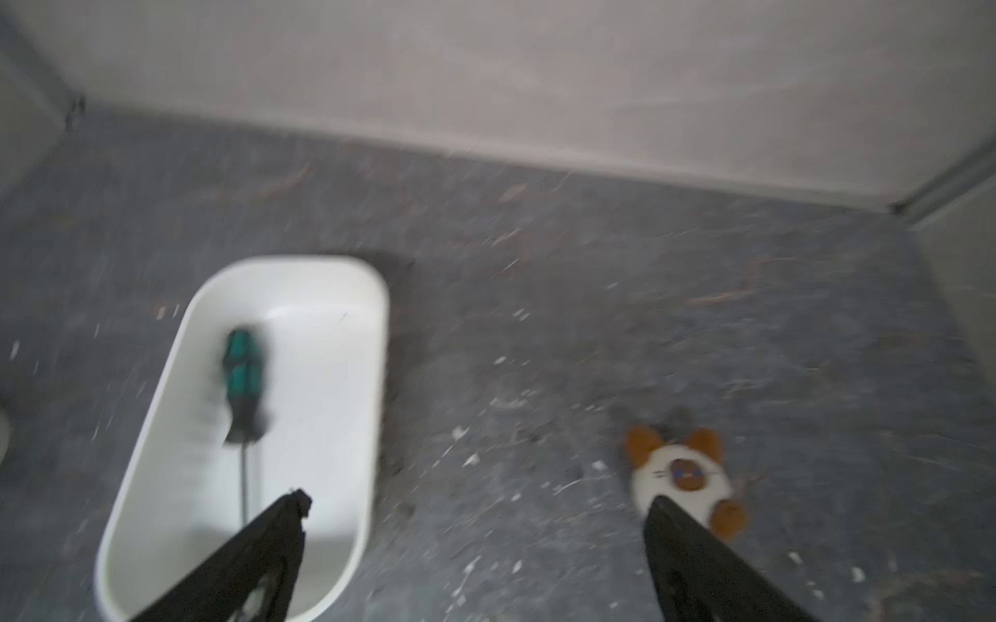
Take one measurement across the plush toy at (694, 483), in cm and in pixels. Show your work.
Actual span ~ 7.4 cm
Endpoints: (632, 482), (731, 484)
Span in the image = sqrt((731 - 632)**2 + (484 - 482)**2) = 99 px
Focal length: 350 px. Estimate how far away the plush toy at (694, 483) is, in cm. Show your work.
Depth = focal length * actual span / span in the image = 350 * 7.4 / 99 = 26.2 cm
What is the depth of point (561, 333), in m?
0.36
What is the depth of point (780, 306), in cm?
38.9
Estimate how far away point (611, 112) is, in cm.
43.0
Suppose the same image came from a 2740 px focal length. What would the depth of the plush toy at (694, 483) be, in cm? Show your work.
Depth = focal length * actual span / span in the image = 2740 * 7.4 / 99 = 204.8 cm
